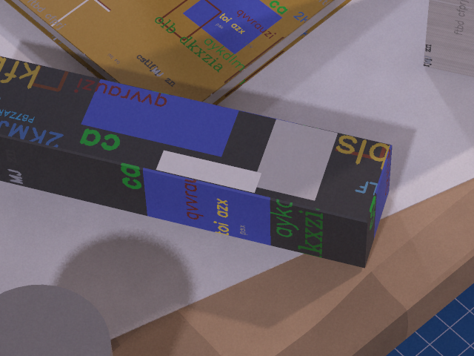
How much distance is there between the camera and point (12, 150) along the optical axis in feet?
2.882

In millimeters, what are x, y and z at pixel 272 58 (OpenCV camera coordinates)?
(17, -57, 940)

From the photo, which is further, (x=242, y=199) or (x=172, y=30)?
(x=172, y=30)

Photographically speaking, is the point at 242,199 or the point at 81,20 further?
the point at 81,20

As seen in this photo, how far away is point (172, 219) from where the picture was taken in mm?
884

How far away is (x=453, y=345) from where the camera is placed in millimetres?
1873

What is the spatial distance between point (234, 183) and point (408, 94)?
117 mm

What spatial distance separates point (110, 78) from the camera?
3.054 ft

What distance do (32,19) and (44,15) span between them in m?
0.014

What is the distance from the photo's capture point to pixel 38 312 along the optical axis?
761mm

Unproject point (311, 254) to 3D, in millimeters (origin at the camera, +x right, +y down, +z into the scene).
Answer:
(33, 34, 874)

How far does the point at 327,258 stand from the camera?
0.872 m

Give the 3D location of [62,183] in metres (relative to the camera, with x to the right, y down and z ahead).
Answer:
(-0.079, 0.002, 0.888)

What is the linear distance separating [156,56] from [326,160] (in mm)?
115

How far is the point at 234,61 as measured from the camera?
92.6 cm

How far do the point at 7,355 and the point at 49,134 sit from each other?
0.149 meters

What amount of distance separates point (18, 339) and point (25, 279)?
11.8cm

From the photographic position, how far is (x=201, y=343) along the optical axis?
0.851 m

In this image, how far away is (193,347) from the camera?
850 mm

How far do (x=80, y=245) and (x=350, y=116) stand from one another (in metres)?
0.142

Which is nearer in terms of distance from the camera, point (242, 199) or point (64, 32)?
point (242, 199)
